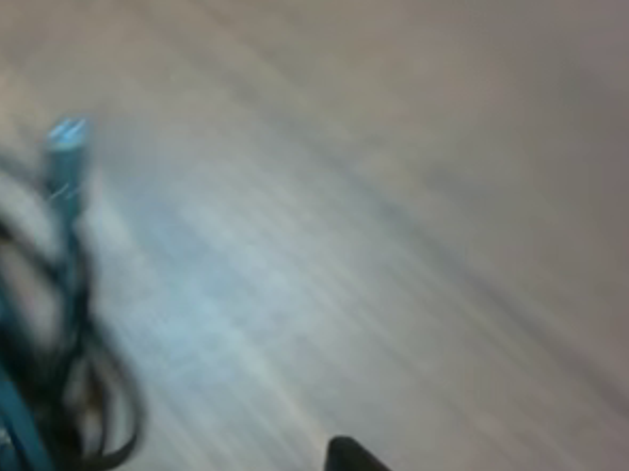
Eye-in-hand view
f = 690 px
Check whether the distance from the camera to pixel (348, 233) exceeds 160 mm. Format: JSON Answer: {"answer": true}
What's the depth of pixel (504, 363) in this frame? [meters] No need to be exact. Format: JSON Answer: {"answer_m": 0.33}
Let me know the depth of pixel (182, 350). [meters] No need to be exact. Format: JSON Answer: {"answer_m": 0.29}
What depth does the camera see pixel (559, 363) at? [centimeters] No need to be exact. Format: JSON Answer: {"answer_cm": 34}
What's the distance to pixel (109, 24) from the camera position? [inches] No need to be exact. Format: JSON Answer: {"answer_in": 11}
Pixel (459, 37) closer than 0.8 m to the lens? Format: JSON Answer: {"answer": true}
